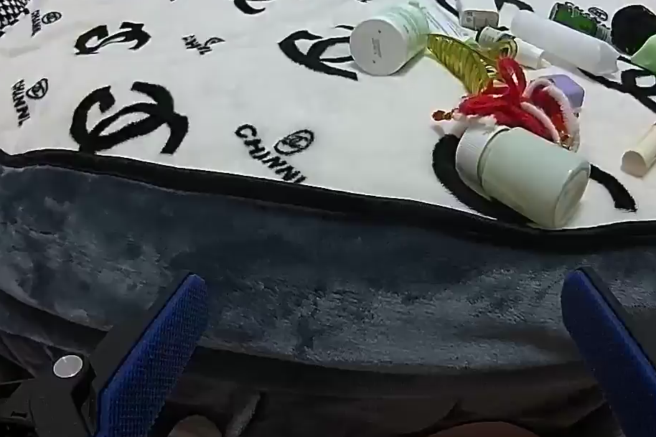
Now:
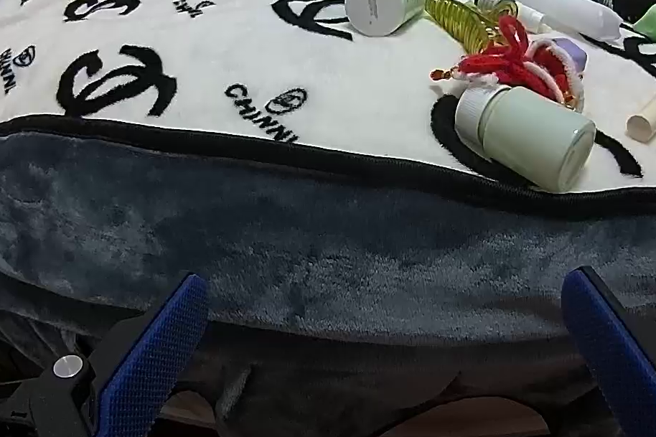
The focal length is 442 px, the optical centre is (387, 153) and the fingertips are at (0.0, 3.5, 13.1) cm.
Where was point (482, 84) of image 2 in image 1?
[481, 125]
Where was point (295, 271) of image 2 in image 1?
[303, 305]
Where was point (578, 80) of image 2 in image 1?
[574, 118]
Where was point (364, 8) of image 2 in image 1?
[368, 48]
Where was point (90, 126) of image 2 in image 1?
[104, 162]
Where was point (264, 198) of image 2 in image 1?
[273, 235]
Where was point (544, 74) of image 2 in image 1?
[541, 115]
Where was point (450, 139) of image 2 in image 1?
[451, 178]
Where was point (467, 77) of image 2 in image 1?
[467, 119]
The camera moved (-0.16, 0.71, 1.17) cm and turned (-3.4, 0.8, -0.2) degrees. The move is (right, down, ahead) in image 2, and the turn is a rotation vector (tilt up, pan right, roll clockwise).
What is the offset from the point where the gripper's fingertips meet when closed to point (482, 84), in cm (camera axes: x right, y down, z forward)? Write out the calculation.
Match in image 1: (481, 125)
Lens distortion: too large to triangulate
Depth by eye ≈ 23.0 cm
Right of the camera ≈ 5.1 cm
Down from the camera ≈ -3.7 cm
Offset = (right, down, depth) − fingertips = (5.1, -3.7, 23.0) − (0.0, 3.5, 13.1) = (5.1, -7.2, 9.9) cm
Is that point where the fingertips would close? no
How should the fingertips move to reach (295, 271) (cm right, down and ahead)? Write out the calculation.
Match in image 1: (303, 305)
Lens distortion: small
Without the rotation = (303, 305) rotated by (3.4, -0.8, 0.2) degrees = (298, 276)
Parallax in y = 276 − 271 = 5 px, too small to triangulate
Depth by eye ≈ 19.1 cm
Right of the camera ≈ -4.1 cm
Down from the camera ≈ 5.3 cm
Offset = (right, down, depth) − fingertips = (-4.1, 5.3, 19.1) − (0.0, 3.5, 13.1) = (-4.1, 1.8, 6.0) cm
Is that point where the fingertips would close? no
